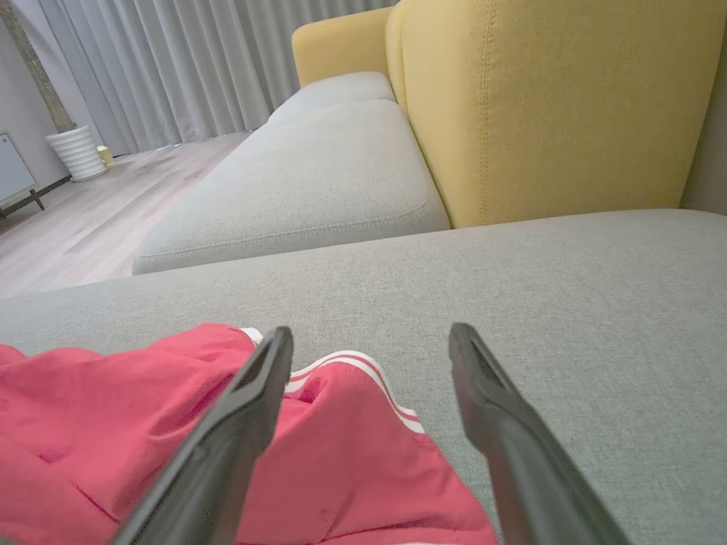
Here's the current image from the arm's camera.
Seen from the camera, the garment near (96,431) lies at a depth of 18.7 cm.
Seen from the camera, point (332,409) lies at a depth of 17.6 cm.
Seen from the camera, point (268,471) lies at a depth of 16.0 cm.
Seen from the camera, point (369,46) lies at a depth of 258.9 cm.
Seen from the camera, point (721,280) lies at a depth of 30.0 cm.
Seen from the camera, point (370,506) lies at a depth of 17.4 cm.
